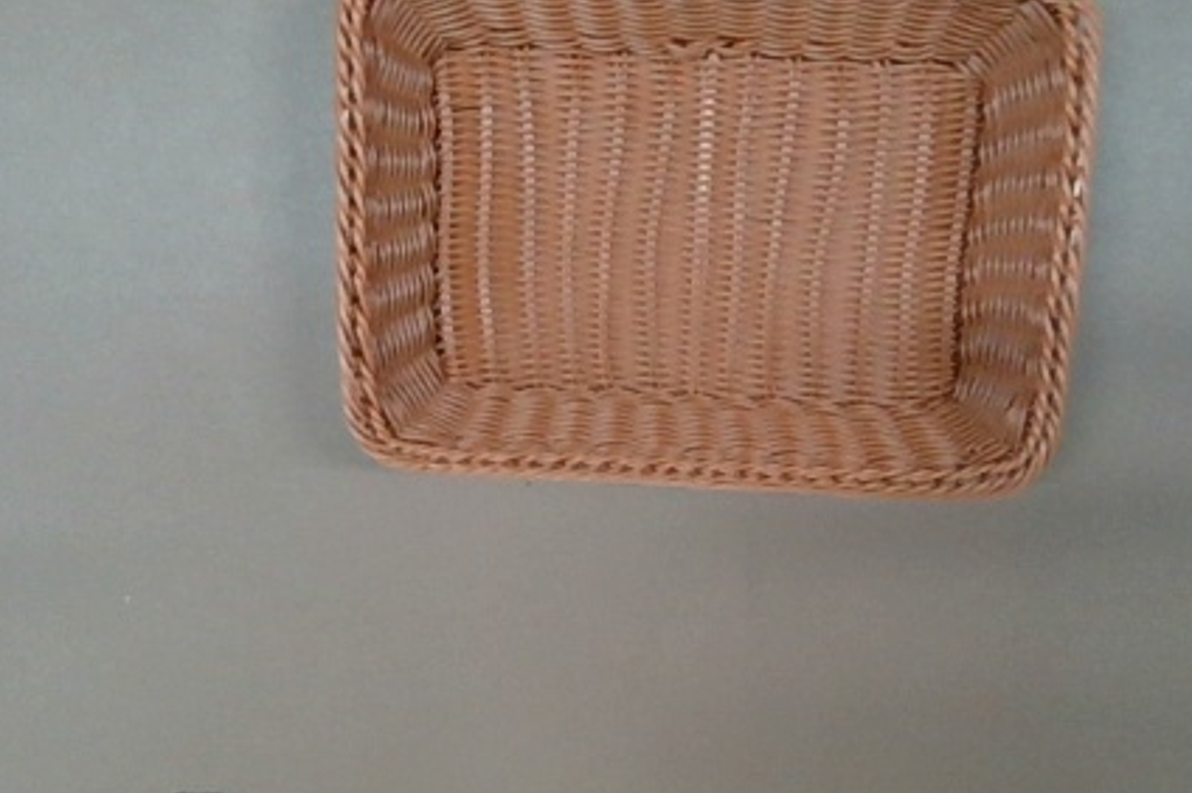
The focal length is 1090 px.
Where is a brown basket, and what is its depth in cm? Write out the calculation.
Pixel: (707, 215)
Endpoints: (342, 198), (1083, 232)
Size in pixels = sqrt((1083 - 342)**2 + (232 - 198)**2) = 742 px
Physical size ~ 34.2 cm
Depth = focal length * physical size / size in pixels = 1090 * 34.2 / 742 = 50.2 cm
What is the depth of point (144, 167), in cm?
56.4
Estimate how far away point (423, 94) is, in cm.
54.0
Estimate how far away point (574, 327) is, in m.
0.571
